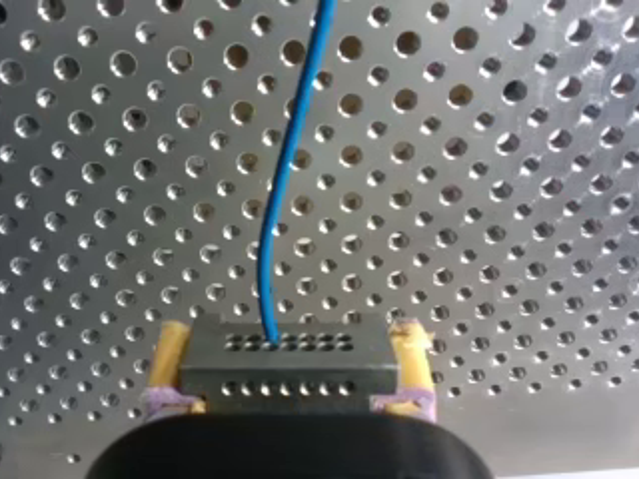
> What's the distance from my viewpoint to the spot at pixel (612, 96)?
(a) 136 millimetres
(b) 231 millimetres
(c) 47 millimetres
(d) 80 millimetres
(b)
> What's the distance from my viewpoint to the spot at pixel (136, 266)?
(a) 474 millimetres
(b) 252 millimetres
(b)
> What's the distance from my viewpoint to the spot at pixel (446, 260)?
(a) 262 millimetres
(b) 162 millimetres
(a)
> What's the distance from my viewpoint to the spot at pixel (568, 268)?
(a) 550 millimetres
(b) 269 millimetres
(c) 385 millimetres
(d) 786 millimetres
(b)
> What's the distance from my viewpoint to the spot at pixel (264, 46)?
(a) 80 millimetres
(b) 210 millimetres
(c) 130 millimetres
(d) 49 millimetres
(b)
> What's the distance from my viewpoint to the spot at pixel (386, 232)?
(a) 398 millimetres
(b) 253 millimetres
(b)
